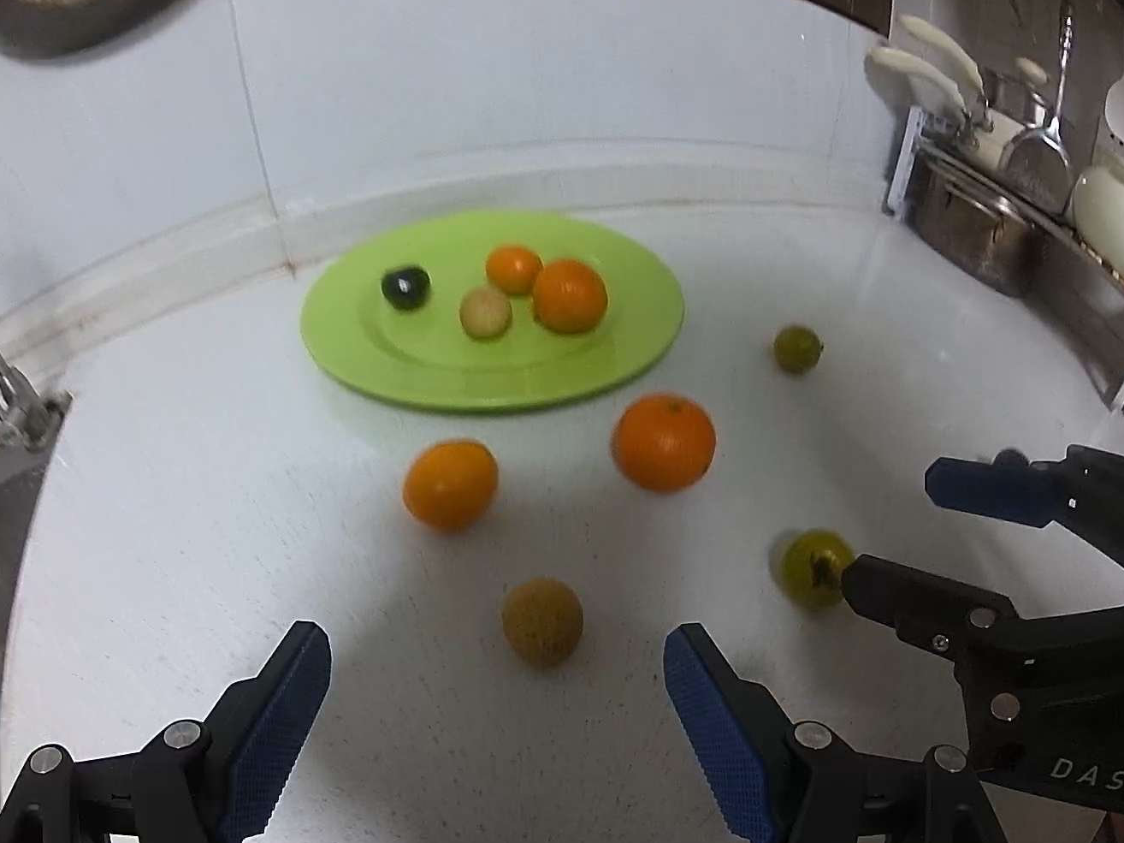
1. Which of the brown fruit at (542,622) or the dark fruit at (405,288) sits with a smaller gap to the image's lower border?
The brown fruit.
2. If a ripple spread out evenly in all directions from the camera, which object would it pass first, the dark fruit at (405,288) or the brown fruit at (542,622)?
The brown fruit.
